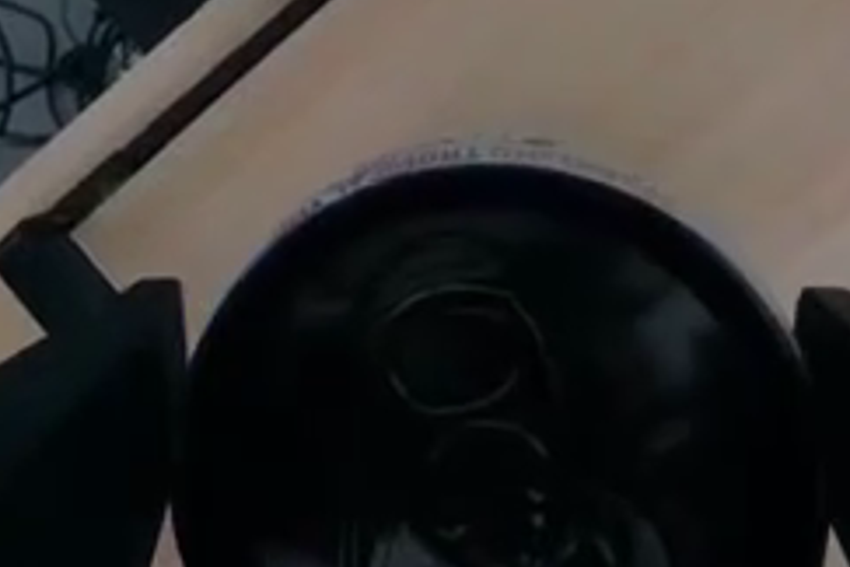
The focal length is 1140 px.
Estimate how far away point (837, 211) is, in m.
0.24
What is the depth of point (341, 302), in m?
0.09
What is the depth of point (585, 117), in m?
0.24
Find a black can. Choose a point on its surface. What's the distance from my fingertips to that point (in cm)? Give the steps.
Where the fingertips would meet: pixel (522, 350), depth ~ 11.0 cm
Black can: pixel (498, 495), depth ~ 9.1 cm
Ahead = object depth - fingertip depth = 9.1 - 11.0 = -1.9 cm
Right of the fingertips ~ -0.4 cm
Down from the fingertips ~ 0.8 cm
Straight-line distance = sqrt(ahead**2 + right**2 + down**2) = sqrt((-1.9)**2 + (-0.4)**2 + 0.8**2) = 2.1 cm
